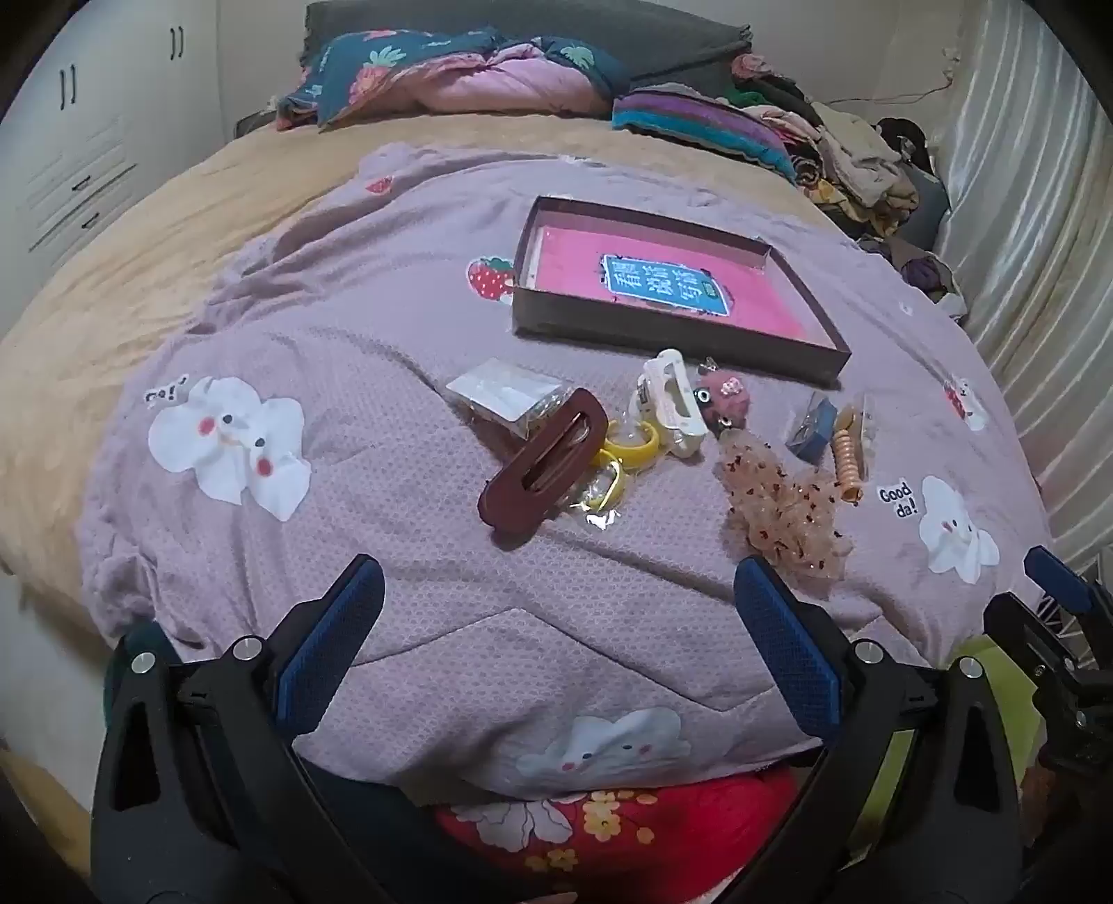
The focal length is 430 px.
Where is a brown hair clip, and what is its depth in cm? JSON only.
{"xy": [547, 463], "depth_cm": 22.6}
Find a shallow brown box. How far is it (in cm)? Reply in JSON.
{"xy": [668, 338], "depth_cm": 31.6}
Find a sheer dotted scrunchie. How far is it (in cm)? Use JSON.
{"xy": [787, 515], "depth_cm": 22.1}
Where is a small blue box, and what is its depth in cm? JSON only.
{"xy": [814, 432], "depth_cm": 26.6}
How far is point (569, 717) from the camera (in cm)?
18.4
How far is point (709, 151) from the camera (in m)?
1.017
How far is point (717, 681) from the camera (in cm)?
19.6
